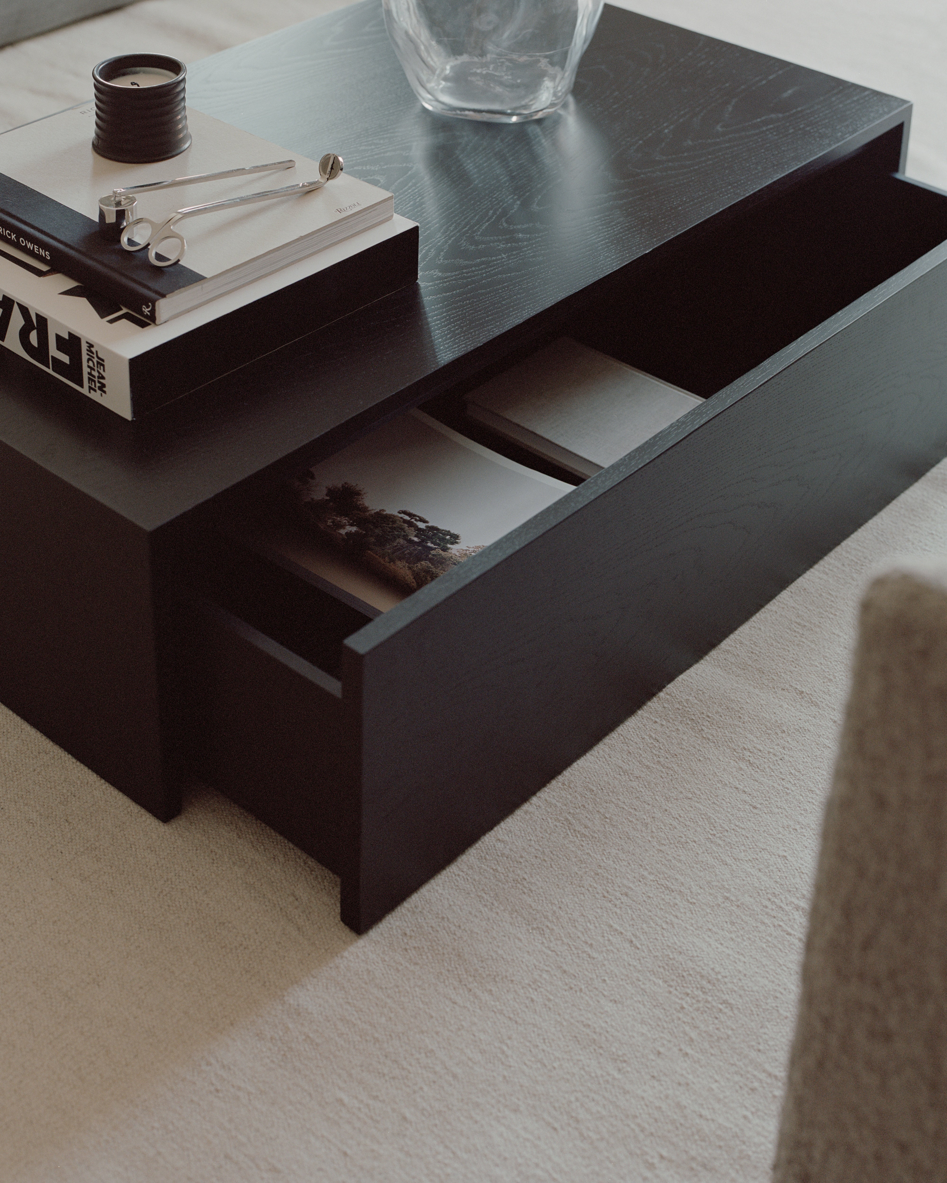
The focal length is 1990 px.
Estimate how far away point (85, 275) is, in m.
1.597
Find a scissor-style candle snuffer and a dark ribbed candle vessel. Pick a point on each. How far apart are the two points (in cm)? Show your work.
Scissor-style candle snuffer: pixel (167, 233), depth ~ 159.4 cm
Dark ribbed candle vessel: pixel (140, 108), depth ~ 169.8 cm
Offset across the image ~ 13.2 cm
Depth offset = 169.8 - 159.4 = 10.4 cm
Distance = sqrt(offset across the image**2 + depth offset**2) = sqrt(13.2**2 + 10.4**2) = 16.8 cm
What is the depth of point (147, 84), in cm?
171.7
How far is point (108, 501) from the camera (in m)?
1.506
